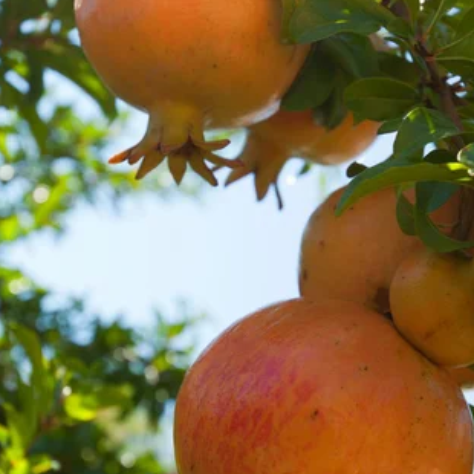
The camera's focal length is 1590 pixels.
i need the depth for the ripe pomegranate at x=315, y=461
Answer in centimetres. From where the picture was taken, the ripe pomegranate at x=315, y=461 is about 48.7cm away.
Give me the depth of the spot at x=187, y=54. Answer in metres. Relative to the camera, the spot at x=187, y=54 sits at a depth of 0.558m.
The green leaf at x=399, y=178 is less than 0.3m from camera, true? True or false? false
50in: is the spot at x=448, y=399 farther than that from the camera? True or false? false
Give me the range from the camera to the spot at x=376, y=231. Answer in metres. The spot at x=376, y=231 lies at roughly 0.558m from the camera.
